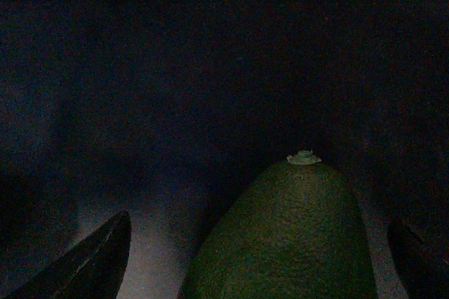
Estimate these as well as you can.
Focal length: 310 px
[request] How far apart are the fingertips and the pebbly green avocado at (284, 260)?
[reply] 3.0 cm
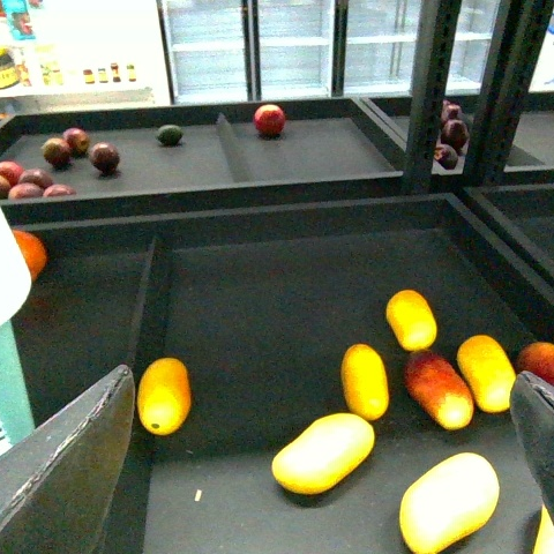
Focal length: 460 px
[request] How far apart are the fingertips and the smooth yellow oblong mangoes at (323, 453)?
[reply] 42.9 cm
